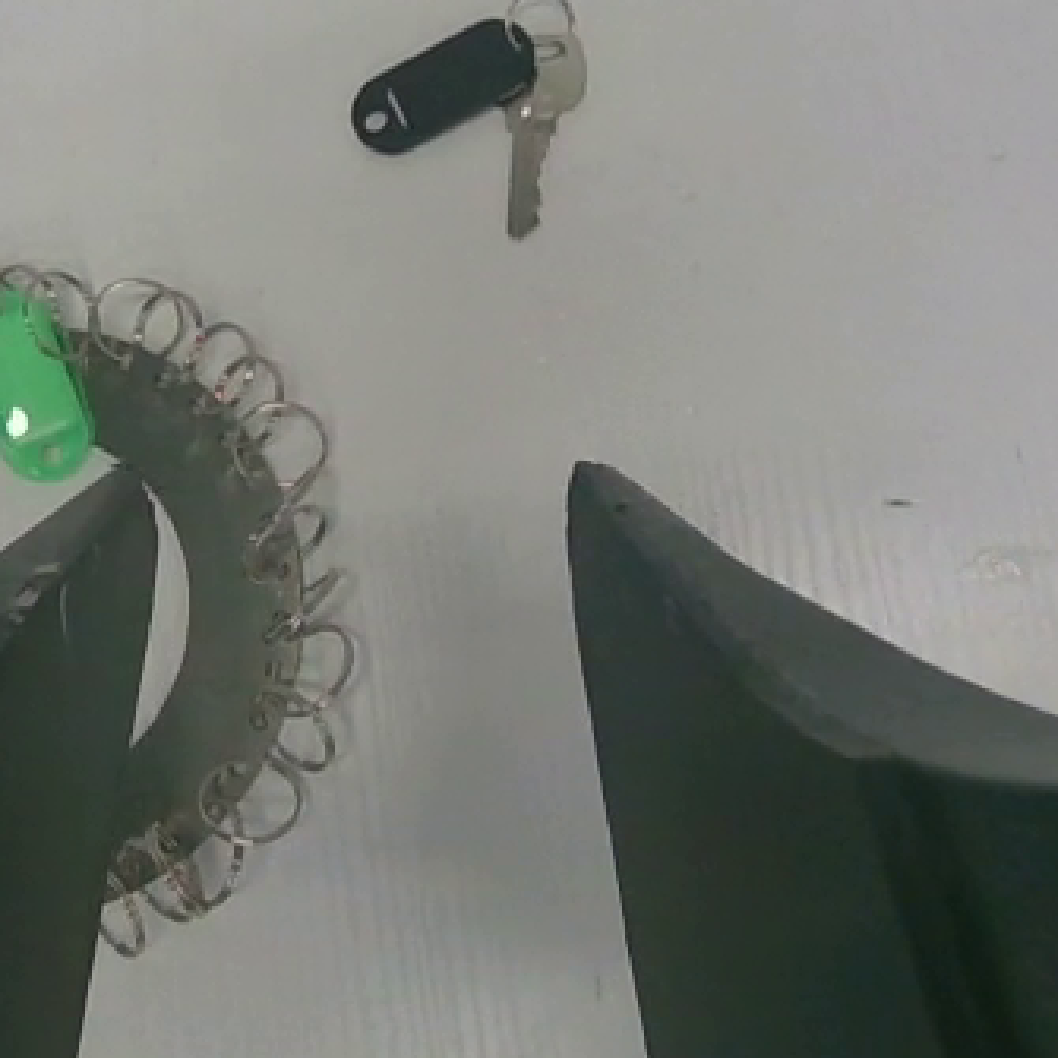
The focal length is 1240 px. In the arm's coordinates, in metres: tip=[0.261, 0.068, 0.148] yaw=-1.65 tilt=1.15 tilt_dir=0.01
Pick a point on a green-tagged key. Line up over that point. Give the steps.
Green-tagged key: pixel (26, 383)
Going straight down, the gripper lands at: (479, 583)
Gap right in the image ~ -0.107 m
Gap up in the image ~ 0.048 m
Image right, in the arm's axes = (cos(yaw), sin(yaw)) = (cos(-1.65), sin(-1.65)) = (-0.079, -0.997)
Image up, in the arm's axes = (-sin(yaw), cos(yaw)) = (0.997, -0.079)
Move = gap right * image right + gap up * image up = -0.107 * (-0.079, -0.997) + 0.048 * (0.997, -0.079) = (0.056, 0.103) m
New position = tip + move = (0.261, 0.068) + (0.056, 0.103) = (0.317, 0.171) m
Length of the move = sqrt(0.056**2 + 0.103**2) = 0.117 m
Lined up before moving (within 0.02 m)? 0.117 >= 0.02, so no
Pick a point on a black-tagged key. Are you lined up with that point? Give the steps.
Black-tagged key: pixel (468, 74)
Going straight down, the gripper lands at: (479, 583)
Gap right in the image ~ 0.001 m
Gap up in the image ~ 0.121 m
Image right, in the arm's axes = (cos(yaw), sin(yaw)) = (cos(-1.65), sin(-1.65)) = (-0.079, -0.997)
Image up, in the arm's axes = (-sin(yaw), cos(yaw)) = (0.997, -0.079)
Move = gap right * image right + gap up * image up = 0.001 * (-0.079, -0.997) + 0.121 * (0.997, -0.079) = (0.121, -0.011) m
New position = tip + move = (0.261, 0.068) + (0.121, -0.011) = (0.382, 0.057) m
Length of the move = sqrt(0.121**2 + (-0.011)**2) = 0.121 m
Lined up (within 0.02 m)? 0.121 >= 0.02, so no
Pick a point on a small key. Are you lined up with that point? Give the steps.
Small key: pixel (560, 52)
Going straight down, the gripper lands at: (479, 583)
Gap right in the image ~ 0.023 m
Gap up in the image ~ 0.127 m
Image right, in the arm's axes = (cos(yaw), sin(yaw)) = (cos(-1.65), sin(-1.65)) = (-0.079, -0.997)
Image up, in the arm's axes = (-sin(yaw), cos(yaw)) = (0.997, -0.079)
Move = gap right * image right + gap up * image up = 0.023 * (-0.079, -0.997) + 0.127 * (0.997, -0.079) = (0.125, -0.033) m
New position = tip + move = (0.261, 0.068) + (0.125, -0.033) = (0.386, 0.035) m
Length of the move = sqrt(0.125**2 + (-0.033)**2) = 0.129 m
Lined up (within 0.02 m)? 0.129 >= 0.02, so no
